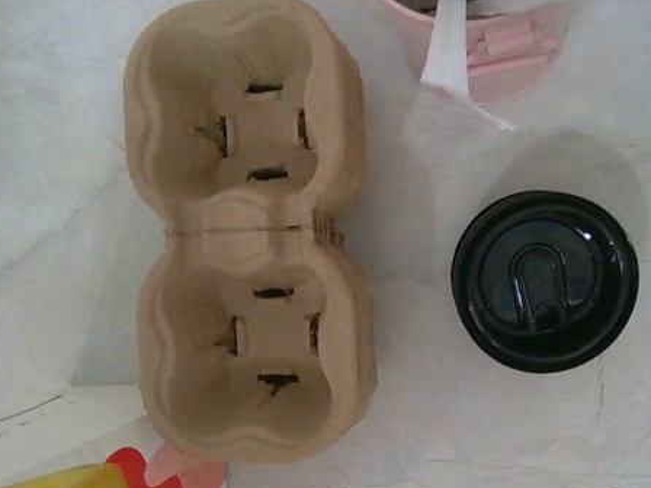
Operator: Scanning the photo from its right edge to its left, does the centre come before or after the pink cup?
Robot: After.
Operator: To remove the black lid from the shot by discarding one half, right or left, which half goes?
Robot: Right.
